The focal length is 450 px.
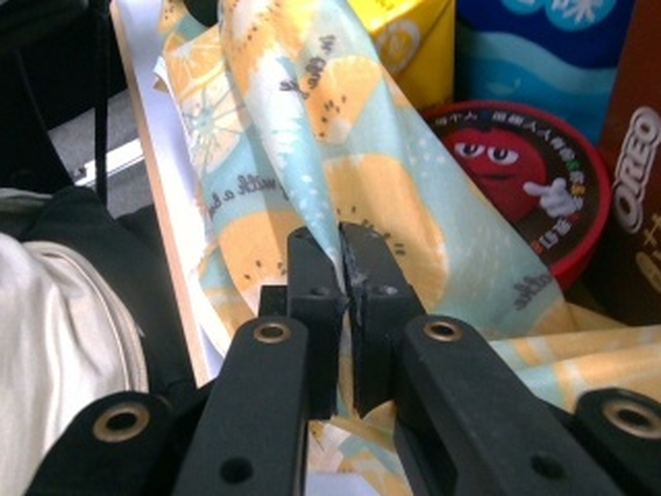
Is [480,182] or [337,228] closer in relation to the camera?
[337,228]

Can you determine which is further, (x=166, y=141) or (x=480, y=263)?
(x=166, y=141)

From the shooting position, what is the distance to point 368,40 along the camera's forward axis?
120mm

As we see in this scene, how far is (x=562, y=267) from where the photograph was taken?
108 millimetres

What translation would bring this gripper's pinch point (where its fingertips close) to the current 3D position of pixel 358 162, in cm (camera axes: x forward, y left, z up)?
(0.0, -0.5, 2.8)

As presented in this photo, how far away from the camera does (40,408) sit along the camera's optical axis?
198 mm

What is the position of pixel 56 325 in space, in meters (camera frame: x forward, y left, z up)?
(0.225, 0.143, -0.040)

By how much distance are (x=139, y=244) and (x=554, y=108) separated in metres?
0.26

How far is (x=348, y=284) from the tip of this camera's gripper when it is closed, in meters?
0.03

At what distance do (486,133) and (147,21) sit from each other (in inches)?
13.41

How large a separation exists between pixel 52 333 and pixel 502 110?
228 millimetres

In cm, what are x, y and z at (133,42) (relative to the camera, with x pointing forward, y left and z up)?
(35.1, 15.9, 16.6)

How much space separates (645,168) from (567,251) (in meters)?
0.03

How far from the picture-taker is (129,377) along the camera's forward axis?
23.1cm

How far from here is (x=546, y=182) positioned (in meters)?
0.12

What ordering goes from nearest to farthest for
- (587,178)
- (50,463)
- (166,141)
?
(50,463)
(587,178)
(166,141)

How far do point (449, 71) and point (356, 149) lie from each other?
2.26 inches

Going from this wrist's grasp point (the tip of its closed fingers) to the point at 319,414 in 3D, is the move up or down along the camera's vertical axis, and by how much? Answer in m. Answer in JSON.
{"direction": "down", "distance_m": 0.023}

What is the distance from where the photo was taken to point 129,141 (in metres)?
1.30

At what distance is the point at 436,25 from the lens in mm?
134

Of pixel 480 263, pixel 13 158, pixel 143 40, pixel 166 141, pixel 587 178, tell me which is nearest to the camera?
pixel 480 263

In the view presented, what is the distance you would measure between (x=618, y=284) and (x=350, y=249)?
0.308 ft

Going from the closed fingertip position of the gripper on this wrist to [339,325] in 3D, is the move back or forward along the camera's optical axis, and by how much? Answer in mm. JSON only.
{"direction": "back", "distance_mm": 36}

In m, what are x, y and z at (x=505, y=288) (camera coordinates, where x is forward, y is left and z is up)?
(0.099, -0.037, -0.009)

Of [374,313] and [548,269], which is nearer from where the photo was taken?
[374,313]

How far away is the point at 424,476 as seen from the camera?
0.07 metres

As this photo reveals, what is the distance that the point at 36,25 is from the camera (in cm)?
32.2
